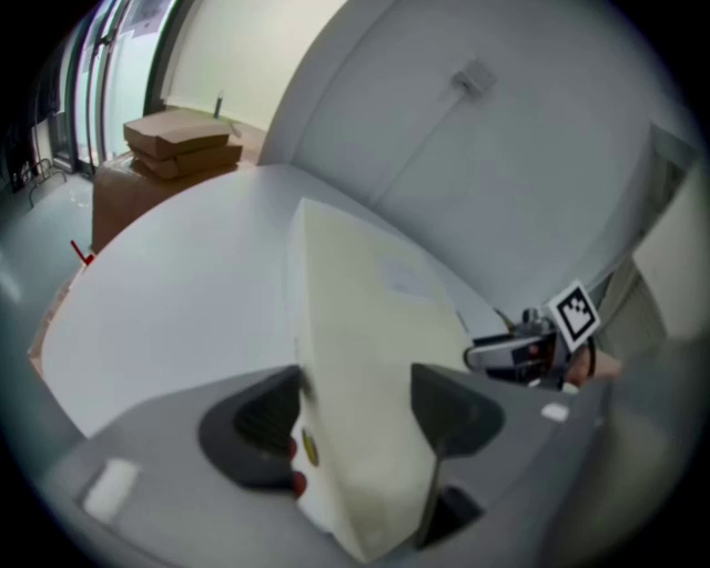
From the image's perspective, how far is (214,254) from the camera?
0.481 feet

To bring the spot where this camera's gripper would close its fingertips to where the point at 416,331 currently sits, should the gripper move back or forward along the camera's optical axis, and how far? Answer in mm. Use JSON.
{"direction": "forward", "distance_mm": 51}

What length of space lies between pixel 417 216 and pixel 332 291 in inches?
20.05

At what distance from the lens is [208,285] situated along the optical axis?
126mm

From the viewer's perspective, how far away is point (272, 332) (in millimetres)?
135

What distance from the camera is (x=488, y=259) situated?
2.040 ft

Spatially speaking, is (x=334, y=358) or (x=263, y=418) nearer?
(x=263, y=418)

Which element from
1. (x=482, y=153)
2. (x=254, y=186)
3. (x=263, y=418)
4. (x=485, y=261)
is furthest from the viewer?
(x=485, y=261)

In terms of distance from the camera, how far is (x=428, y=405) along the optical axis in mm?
68

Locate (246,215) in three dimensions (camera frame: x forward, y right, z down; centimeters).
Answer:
(20.4, -15.6, -9.9)

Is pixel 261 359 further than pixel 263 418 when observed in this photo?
Yes

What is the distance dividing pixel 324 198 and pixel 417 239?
0.376 meters

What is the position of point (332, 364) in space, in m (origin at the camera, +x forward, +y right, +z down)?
(0.102, -0.016, 0.052)

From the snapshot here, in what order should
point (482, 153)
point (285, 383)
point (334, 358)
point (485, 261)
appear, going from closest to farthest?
point (285, 383)
point (334, 358)
point (482, 153)
point (485, 261)

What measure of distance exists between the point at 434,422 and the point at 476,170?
2.067 feet

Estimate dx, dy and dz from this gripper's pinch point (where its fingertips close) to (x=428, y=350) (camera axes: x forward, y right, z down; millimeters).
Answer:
(45, 65, 13)

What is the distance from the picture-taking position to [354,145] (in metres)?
0.382

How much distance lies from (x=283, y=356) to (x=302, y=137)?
0.524 metres

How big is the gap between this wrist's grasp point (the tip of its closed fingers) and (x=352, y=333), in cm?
2.4

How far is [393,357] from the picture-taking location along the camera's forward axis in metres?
0.131

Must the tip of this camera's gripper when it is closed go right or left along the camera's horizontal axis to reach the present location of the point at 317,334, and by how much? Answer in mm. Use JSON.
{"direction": "left", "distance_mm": 34}

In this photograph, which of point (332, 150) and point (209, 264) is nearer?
point (209, 264)

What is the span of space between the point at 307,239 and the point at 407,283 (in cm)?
13.0

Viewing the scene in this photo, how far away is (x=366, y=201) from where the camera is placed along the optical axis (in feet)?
1.642

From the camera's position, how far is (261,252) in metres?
0.182

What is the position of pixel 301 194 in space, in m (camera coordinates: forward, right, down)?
(0.319, -0.117, -0.191)

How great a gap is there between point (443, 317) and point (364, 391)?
154mm
